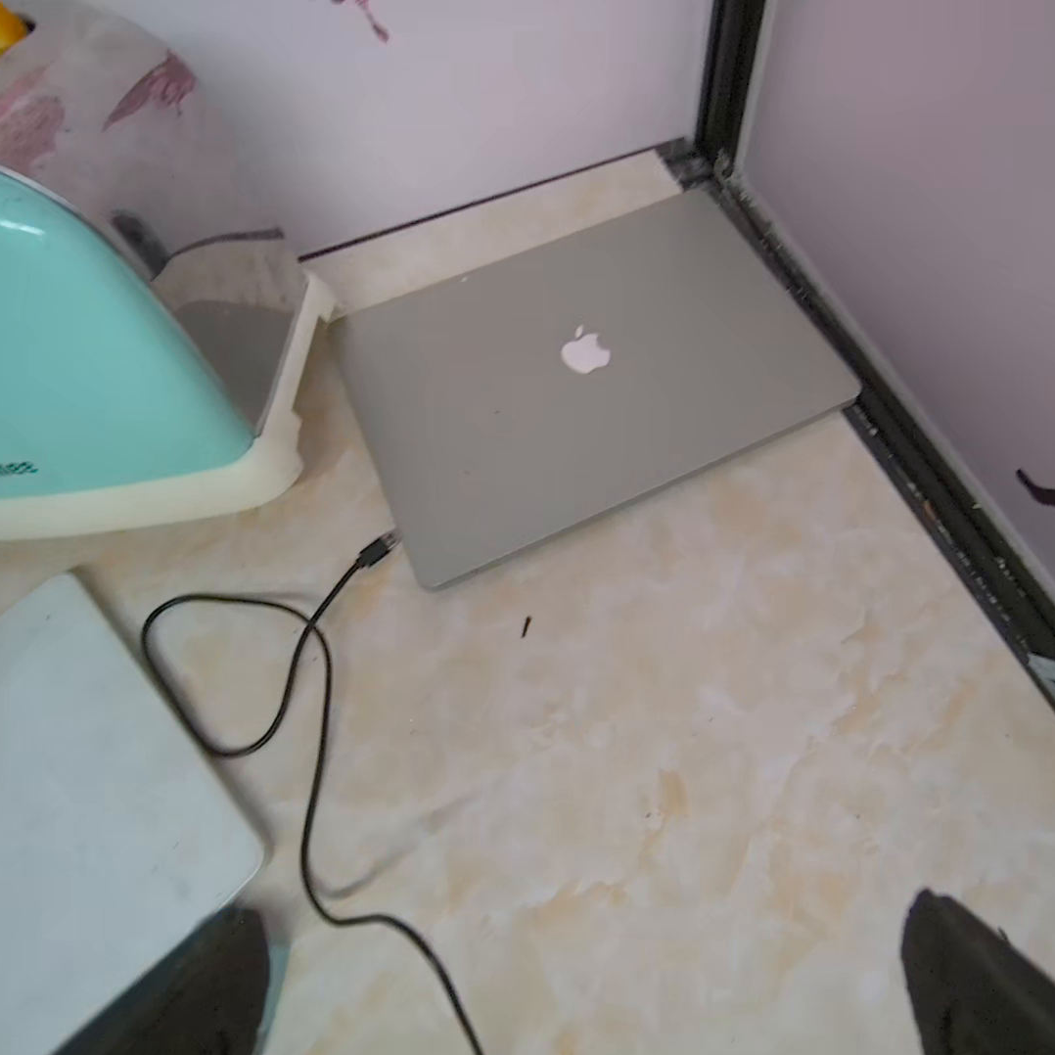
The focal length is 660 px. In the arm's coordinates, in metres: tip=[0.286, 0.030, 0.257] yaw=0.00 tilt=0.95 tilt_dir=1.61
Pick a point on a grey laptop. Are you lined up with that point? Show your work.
Grey laptop: pixel (557, 381)
Going straight down, the gripper lands at: (617, 947)
Error right in the picture ≈ -0.036 m
Error up in the picture ≈ 0.322 m
Picture right, in the arm's axes = (cos(yaw), sin(yaw)) = (cos(0.00), sin(0.00)) = (1.000, 0.000)
Picture up, in the arm's axes = (-sin(yaw), cos(yaw)) = (0.000, 1.000)
Move = error right * picture right + error up * picture up = -0.036 * (1.000, 0.000) + 0.322 * (0.000, 1.000) = (-0.036, 0.322) m
Goal = tip + move = (0.286, 0.030) + (-0.036, 0.322) = (0.250, 0.352) m
Distance to move = sqrt((-0.036)^2 + 0.322^2) = 0.324 m
Lined up (within 0.02 m)? 0.324 >= 0.02, so no
